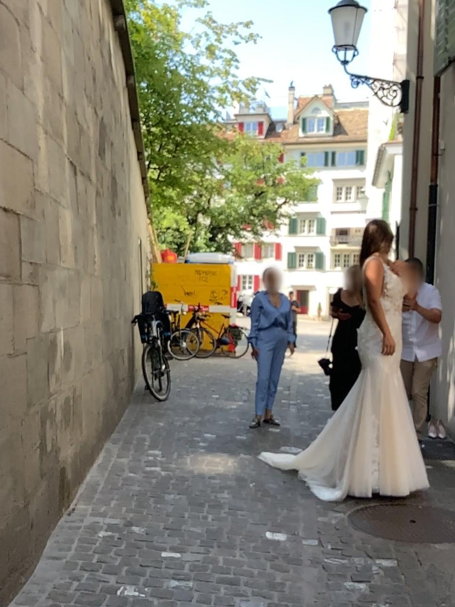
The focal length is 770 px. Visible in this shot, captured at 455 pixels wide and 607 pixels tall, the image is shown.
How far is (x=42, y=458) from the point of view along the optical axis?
12.2ft

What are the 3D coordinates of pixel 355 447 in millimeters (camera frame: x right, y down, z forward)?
(815, 919, 4902)

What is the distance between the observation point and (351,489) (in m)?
4.87

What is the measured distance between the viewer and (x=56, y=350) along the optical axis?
4023mm

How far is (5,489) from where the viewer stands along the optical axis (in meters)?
3.08

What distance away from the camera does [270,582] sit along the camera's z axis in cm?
338

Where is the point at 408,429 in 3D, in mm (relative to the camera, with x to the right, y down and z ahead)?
(1165, 811, 4954)

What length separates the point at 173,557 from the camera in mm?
3595

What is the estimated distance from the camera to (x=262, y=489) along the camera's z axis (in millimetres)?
4944

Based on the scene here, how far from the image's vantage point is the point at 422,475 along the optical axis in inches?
193

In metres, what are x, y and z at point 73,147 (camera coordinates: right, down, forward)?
(-0.95, -0.96, 4.72)

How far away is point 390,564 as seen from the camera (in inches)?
145
